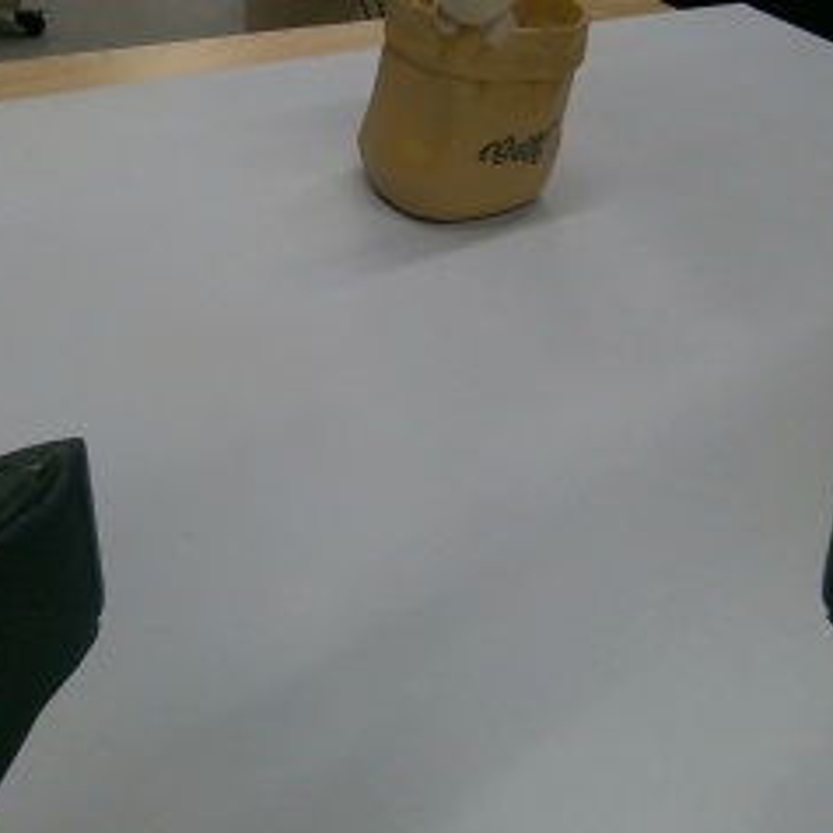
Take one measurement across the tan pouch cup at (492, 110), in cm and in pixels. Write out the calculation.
Actual size ~ 7.8 cm
Opposite edges: (369, 110), (565, 110)
Apparent size = 565 - 369 = 196 px
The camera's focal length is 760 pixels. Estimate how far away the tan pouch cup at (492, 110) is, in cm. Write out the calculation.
Depth = focal length * actual size / apparent size = 760 * 7.8 / 196 = 30.2 cm
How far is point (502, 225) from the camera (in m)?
0.323
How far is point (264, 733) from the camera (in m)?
0.163
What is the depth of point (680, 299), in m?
0.299
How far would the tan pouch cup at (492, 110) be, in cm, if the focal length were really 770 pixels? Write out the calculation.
Depth = focal length * actual size / apparent size = 770 * 7.8 / 196 = 30.6 cm
